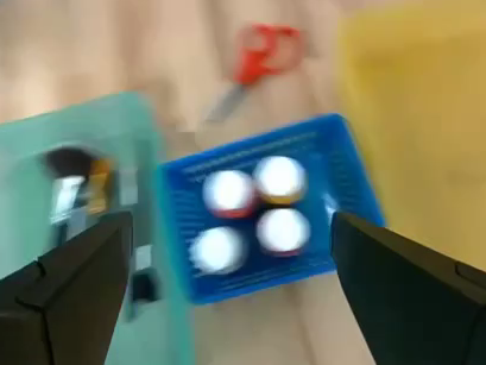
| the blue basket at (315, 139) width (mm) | 153 |
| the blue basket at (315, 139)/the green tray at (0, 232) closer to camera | blue basket |
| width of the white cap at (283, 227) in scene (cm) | 3.2 |
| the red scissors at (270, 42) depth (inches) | 15.0 |
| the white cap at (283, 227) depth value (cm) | 24.2 |
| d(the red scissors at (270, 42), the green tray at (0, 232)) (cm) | 33.2 |
